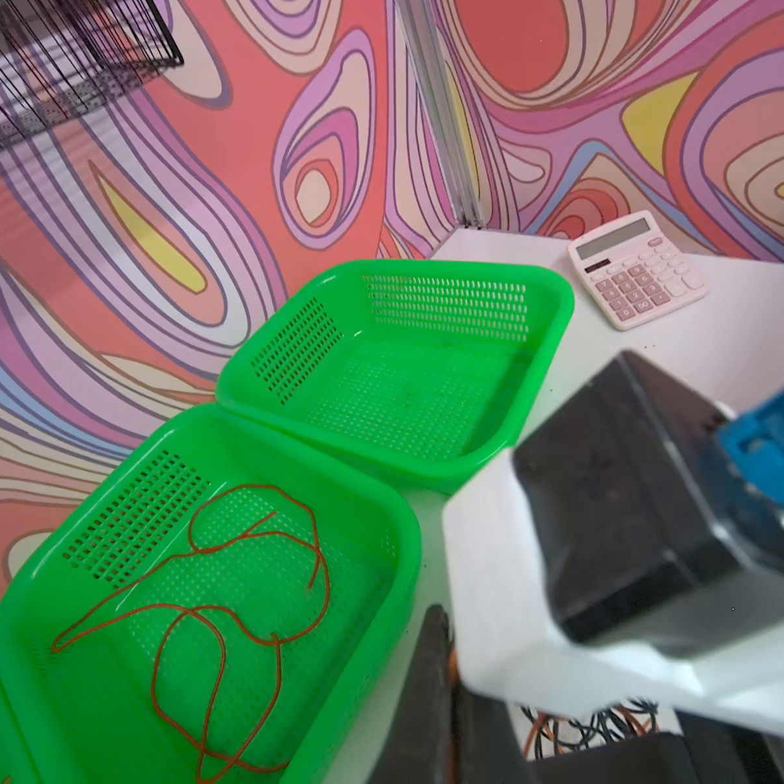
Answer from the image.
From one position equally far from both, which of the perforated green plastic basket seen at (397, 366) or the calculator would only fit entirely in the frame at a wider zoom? the perforated green plastic basket
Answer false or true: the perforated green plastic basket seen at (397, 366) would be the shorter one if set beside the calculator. false
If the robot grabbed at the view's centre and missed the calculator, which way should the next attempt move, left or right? right
